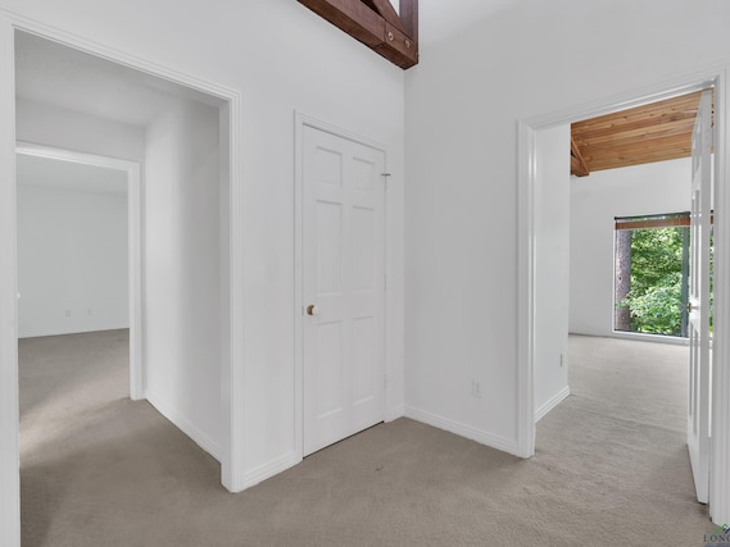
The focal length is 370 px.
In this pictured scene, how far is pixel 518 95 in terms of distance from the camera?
2.48 metres

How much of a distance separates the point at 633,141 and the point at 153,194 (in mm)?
6119

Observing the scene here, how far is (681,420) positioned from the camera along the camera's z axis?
3.04 m

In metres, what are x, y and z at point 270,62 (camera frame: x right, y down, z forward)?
(-0.57, -1.26, 2.20)

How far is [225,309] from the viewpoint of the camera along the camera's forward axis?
2072 millimetres

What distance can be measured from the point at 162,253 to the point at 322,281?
5.12 ft

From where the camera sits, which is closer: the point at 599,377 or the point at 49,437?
the point at 49,437

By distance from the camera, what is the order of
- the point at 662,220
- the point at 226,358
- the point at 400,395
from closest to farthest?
the point at 226,358 < the point at 400,395 < the point at 662,220

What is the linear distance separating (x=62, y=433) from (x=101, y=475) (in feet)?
2.77

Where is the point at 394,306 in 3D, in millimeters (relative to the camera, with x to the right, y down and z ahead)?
(236, 272, 3055)

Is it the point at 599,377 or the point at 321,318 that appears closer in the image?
the point at 321,318

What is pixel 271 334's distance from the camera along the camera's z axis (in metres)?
2.22

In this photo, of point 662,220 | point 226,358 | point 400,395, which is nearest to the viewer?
point 226,358

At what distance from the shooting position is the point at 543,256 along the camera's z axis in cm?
321

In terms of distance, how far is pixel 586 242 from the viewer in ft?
22.5

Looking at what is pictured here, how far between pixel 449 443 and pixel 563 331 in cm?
177

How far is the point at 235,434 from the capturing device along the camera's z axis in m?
2.03

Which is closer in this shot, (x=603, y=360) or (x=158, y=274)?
(x=158, y=274)

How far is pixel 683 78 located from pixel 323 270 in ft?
7.18

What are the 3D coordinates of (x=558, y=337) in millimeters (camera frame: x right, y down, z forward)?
(1784, 593, 3511)

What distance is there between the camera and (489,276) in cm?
263

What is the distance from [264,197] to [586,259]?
6563mm

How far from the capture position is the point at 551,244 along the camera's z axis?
3375mm
